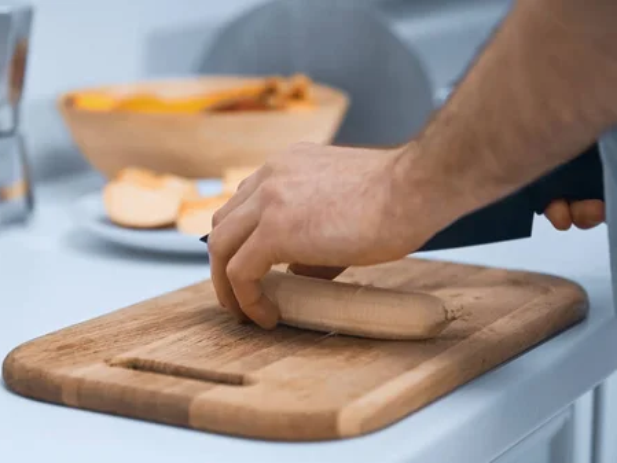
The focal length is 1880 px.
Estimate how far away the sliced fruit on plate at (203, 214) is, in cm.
149.7
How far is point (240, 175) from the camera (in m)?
1.594
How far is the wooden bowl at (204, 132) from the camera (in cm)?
166.7
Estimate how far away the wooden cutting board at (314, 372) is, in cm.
116.3
